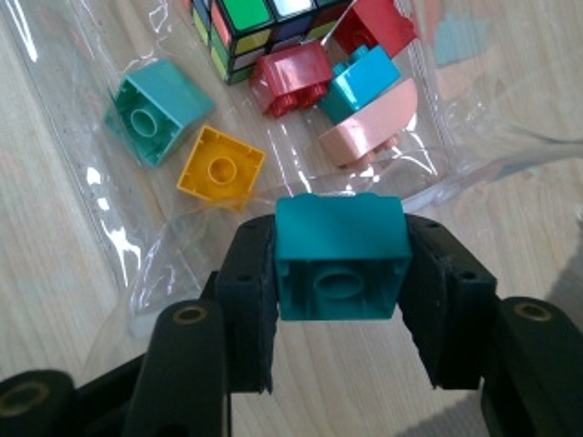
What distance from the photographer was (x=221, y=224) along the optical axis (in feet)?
0.680

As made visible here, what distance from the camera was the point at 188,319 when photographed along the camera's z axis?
0.232ft

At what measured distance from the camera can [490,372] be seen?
0.231ft

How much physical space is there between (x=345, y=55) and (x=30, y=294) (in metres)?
0.199

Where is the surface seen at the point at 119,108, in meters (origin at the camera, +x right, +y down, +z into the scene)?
(-0.077, -0.049, 0.180)

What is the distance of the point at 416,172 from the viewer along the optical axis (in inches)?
9.05

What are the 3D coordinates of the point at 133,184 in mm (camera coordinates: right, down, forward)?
(-77, -17, 198)

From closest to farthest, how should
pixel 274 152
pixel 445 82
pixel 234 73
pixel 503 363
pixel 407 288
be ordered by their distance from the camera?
pixel 503 363, pixel 407 288, pixel 234 73, pixel 274 152, pixel 445 82

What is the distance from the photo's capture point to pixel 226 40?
16.0 cm

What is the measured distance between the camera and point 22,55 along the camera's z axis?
0.609 feet

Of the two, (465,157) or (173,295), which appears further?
(465,157)

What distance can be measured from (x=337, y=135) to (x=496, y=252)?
133 millimetres

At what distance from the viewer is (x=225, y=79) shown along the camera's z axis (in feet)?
0.661

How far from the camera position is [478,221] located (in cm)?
24.1

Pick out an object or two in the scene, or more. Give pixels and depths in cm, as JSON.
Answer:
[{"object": "teal brick", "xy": [339, 255], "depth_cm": 9.0}]

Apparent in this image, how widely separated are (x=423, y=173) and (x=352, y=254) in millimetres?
158

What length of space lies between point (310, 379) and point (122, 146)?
158 millimetres

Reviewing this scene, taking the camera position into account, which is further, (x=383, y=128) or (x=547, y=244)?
(x=547, y=244)
